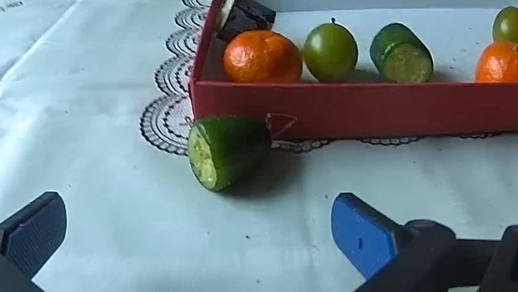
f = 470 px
Q1. width check, the cut green fruit chunk near x=228, y=147 vs 0.05m: is it wider
A) No
B) Yes
A1. A

Q2. Let me know the depth of the red tray.
A) 1.005m
B) 0.357m
C) 0.599m
A2. B

Q3. Does the green tomato near x=328, y=51 have a width larger than 0.02m?
A) No
B) Yes
A3. B

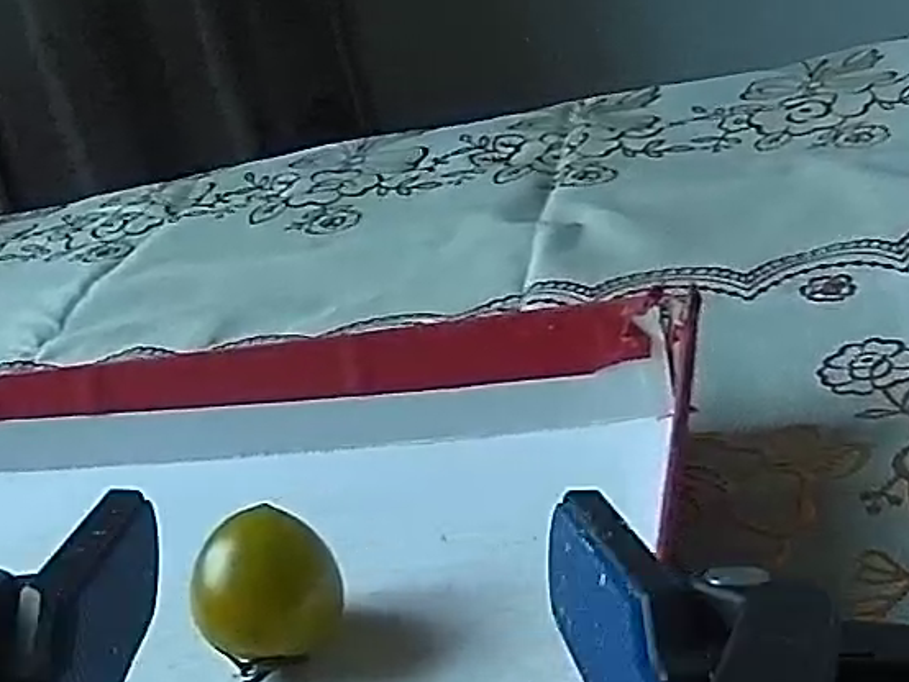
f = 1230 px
Q4. width check, the green fruit near x=269, y=594 vs 0.02m: is it wider
A) Yes
B) No
A4. A

Q5. Let me know the depth of the green fruit near x=269, y=594.
A) 0.179m
B) 0.258m
A5. B

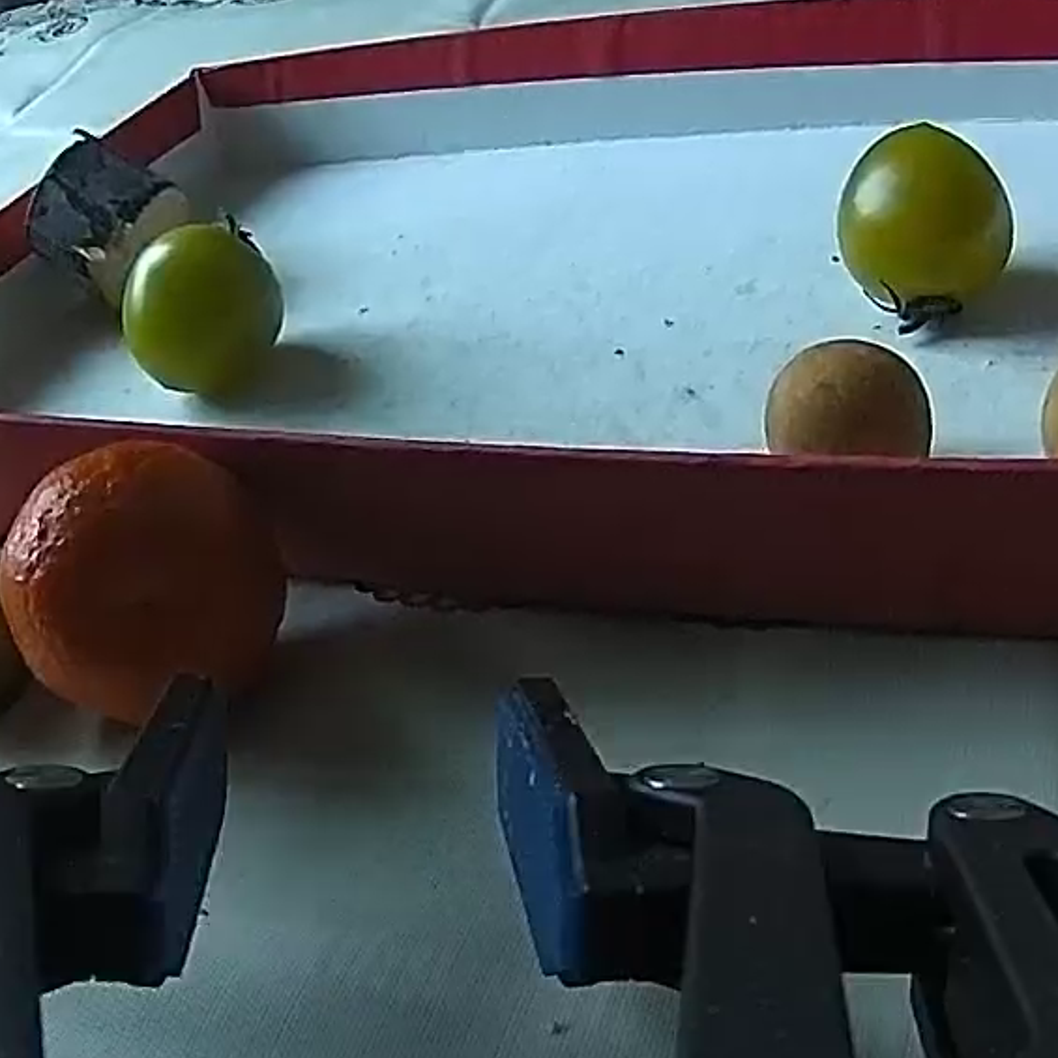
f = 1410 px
Q6. Let me know the depth of the mandarin near x=141, y=570.
A) 0.202m
B) 0.123m
A6. A

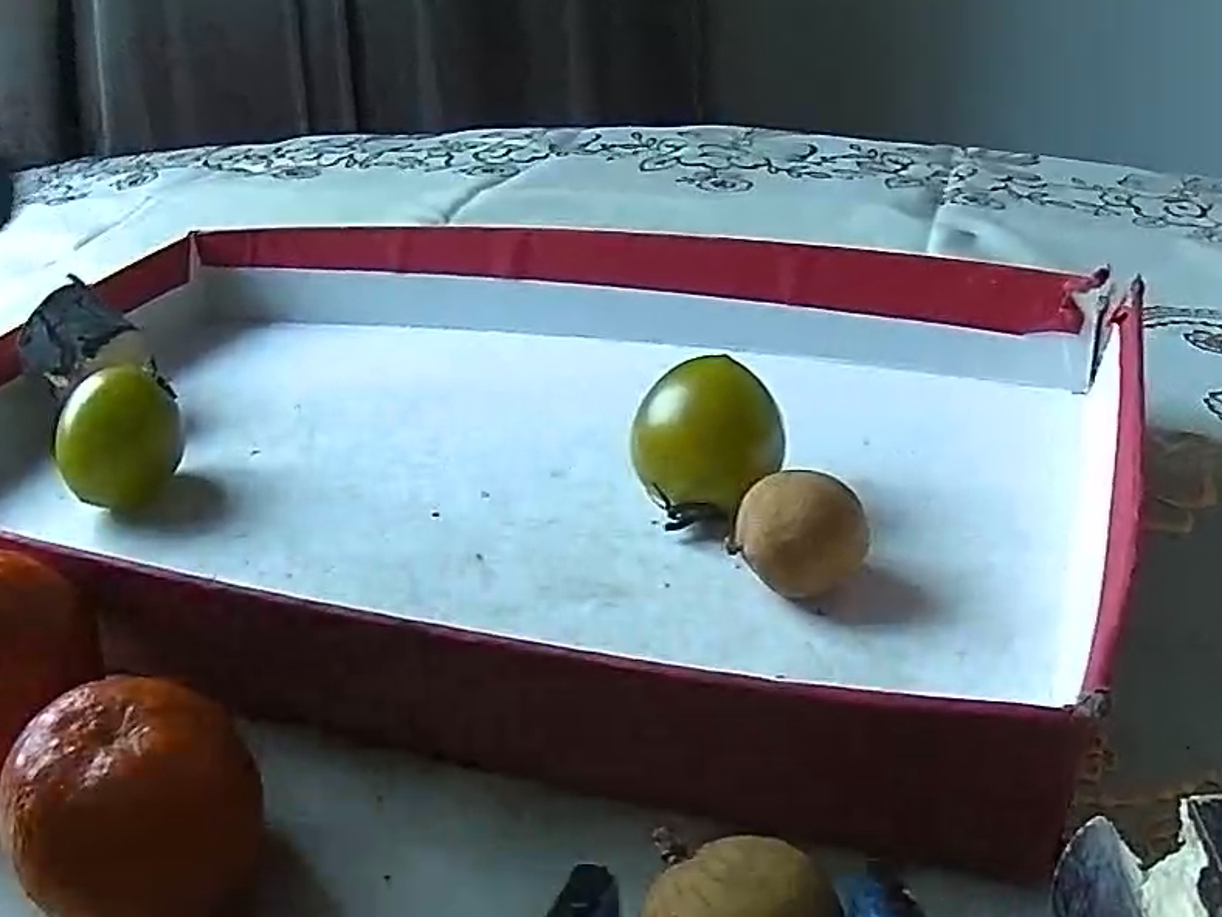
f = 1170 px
Q7. Let me know the depth of the green fruit near x=118, y=435.
A) 1.012m
B) 0.256m
C) 2.012m
D) 0.509m
A7. B

